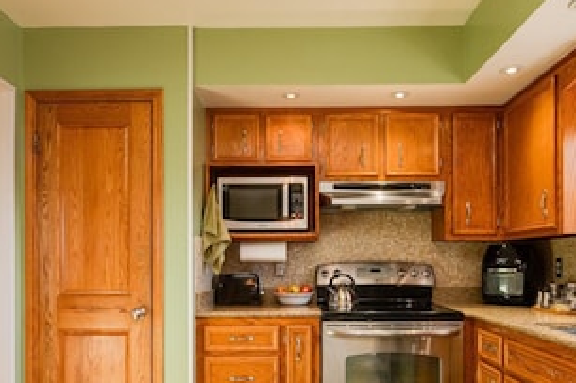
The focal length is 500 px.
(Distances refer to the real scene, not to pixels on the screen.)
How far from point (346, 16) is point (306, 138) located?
76cm

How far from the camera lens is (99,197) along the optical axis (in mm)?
2759

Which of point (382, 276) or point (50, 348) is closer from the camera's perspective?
point (50, 348)

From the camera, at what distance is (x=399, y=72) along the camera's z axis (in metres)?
2.92

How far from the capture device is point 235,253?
134 inches

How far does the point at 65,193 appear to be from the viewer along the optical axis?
109 inches

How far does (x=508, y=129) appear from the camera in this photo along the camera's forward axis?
3180mm

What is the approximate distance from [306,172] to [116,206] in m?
1.18

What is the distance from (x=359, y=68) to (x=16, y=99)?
1893 millimetres

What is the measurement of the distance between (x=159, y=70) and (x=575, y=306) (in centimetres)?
260

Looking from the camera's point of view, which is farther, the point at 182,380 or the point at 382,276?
the point at 382,276

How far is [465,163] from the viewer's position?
325 cm

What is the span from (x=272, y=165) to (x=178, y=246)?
85cm

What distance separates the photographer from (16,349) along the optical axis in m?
2.60

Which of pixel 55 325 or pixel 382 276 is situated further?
pixel 382 276

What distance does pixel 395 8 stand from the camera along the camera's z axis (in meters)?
2.79

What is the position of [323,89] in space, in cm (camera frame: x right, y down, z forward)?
(20, -56, 298)

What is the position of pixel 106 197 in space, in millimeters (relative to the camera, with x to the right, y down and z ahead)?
(-996, 45, 2759)

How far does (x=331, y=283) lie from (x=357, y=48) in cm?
149

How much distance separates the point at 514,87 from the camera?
297 cm

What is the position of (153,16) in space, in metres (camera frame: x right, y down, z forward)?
(-0.72, -0.92, 2.83)
